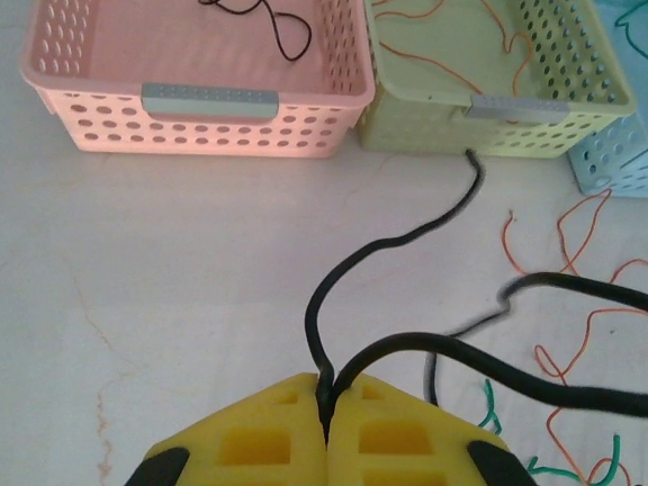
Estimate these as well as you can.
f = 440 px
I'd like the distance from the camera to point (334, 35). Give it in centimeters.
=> Approximately 36.1 centimeters.
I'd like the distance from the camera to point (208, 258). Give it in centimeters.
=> Approximately 30.6 centimeters.
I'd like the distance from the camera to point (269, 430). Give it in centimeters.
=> Approximately 7.3 centimeters.
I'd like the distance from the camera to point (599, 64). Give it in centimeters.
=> Approximately 36.4 centimeters.
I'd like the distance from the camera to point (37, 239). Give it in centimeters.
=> Approximately 28.7 centimeters.
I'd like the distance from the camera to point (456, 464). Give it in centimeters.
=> Approximately 6.0 centimeters.
